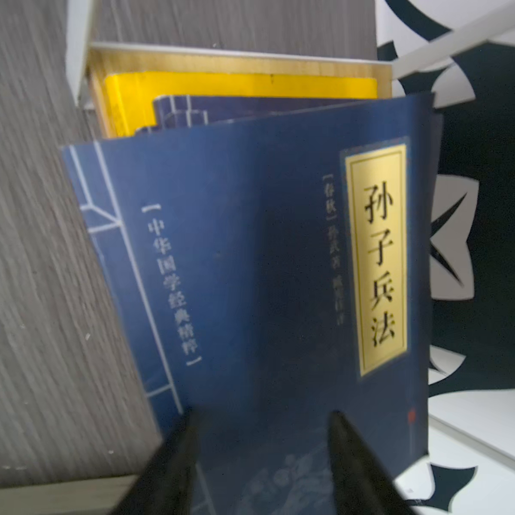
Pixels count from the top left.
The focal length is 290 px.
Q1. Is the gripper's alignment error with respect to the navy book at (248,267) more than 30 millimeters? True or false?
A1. True

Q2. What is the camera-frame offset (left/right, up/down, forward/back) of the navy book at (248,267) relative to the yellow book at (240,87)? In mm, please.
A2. 5 to the right, 71 down, 32 back

